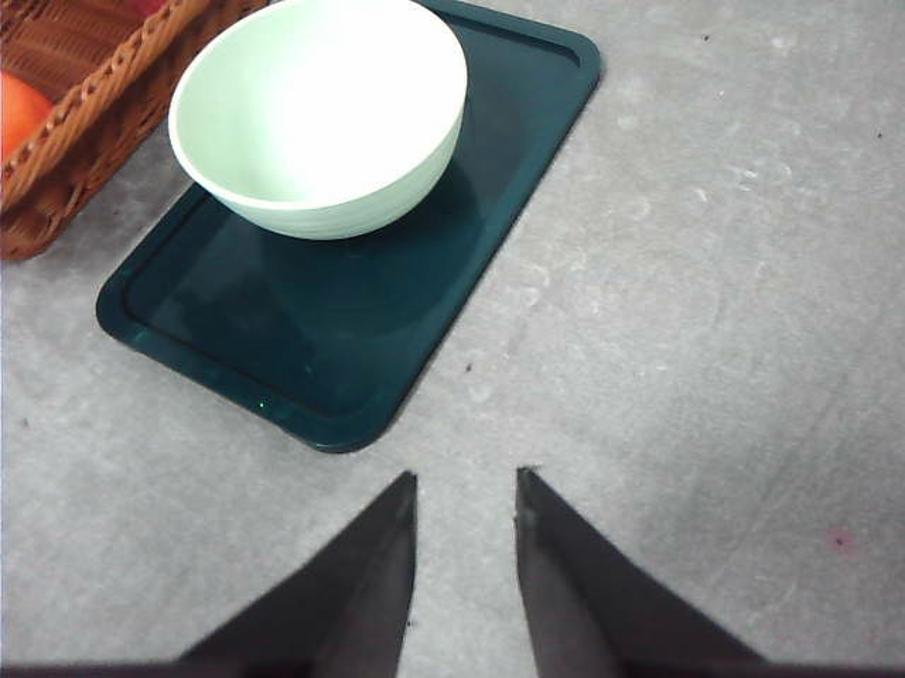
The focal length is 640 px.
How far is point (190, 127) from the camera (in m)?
0.285
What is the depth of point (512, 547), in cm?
25.0
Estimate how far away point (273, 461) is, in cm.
27.5
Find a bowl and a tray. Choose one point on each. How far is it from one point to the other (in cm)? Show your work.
Bowl: at (316, 116), depth ≈ 33.4 cm
Tray: at (316, 335), depth ≈ 29.6 cm
Difference across the image ≈ 11.4 cm
Depth difference = 33.4 - 29.6 = 3.8 cm
Distance = √(difference across the image² + depth difference²) = √(11.4² + 3.8²) = 12.0 cm
